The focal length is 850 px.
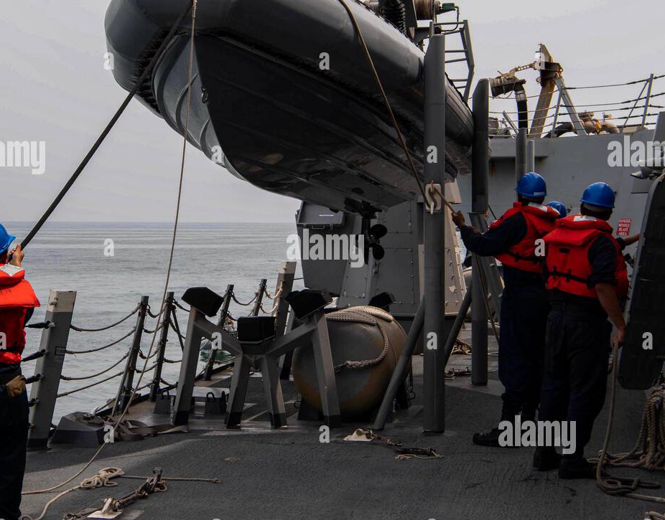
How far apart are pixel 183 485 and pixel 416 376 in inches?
172

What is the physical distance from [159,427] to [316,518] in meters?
2.33

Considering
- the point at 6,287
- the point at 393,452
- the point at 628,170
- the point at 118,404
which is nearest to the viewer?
the point at 6,287

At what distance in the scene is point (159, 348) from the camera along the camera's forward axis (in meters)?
7.02

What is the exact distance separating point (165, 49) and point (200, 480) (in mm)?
2709

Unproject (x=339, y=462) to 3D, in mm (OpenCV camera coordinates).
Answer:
(41, 1211, 5041)

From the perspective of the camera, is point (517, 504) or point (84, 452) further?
point (84, 452)

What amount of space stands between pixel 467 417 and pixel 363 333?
1.02 metres

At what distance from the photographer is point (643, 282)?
16.2ft

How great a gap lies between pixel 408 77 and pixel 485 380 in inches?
115

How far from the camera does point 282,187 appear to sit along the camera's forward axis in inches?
298

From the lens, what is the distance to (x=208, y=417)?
21.6ft

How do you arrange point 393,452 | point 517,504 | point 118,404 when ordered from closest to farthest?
point 517,504 → point 393,452 → point 118,404

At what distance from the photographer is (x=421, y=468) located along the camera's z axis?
492 cm

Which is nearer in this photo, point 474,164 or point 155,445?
point 155,445

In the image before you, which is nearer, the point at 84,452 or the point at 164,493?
the point at 164,493

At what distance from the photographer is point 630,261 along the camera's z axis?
866cm

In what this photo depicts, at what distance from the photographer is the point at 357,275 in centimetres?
1044

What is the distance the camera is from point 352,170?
7.74 m

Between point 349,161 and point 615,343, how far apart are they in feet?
10.4

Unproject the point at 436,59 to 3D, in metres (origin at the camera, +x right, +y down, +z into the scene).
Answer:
(0.73, -1.42, 6.04)

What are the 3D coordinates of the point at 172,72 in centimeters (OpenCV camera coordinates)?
(-111, -131, 593)

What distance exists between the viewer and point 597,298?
4.72 meters
